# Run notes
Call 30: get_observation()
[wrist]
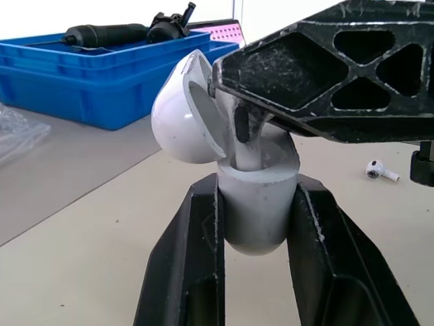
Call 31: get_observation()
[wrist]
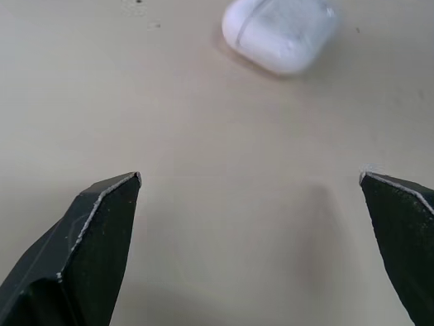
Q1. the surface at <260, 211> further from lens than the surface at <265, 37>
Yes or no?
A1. No

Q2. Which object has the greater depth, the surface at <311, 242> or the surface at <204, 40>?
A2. The surface at <204, 40>

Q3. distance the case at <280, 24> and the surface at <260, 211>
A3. 8.2 centimetres

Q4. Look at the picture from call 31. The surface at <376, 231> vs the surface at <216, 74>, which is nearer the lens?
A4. The surface at <376, 231>

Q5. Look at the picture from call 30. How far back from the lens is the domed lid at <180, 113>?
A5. 6.4 centimetres

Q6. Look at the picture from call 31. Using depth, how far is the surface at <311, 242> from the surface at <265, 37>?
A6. 8.5 centimetres

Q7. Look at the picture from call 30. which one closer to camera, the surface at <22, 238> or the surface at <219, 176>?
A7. The surface at <219, 176>

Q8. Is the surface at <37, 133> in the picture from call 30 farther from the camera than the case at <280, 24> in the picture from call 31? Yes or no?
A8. Yes

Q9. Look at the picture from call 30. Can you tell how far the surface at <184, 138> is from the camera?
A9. 6.6 centimetres

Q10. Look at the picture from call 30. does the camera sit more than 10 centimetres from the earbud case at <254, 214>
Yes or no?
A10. No

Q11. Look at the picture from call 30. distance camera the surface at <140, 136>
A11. 37.4 centimetres

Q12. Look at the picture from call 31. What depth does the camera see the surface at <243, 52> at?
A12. 14.2 centimetres

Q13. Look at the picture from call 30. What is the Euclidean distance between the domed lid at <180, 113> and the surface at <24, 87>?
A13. 42.4 centimetres

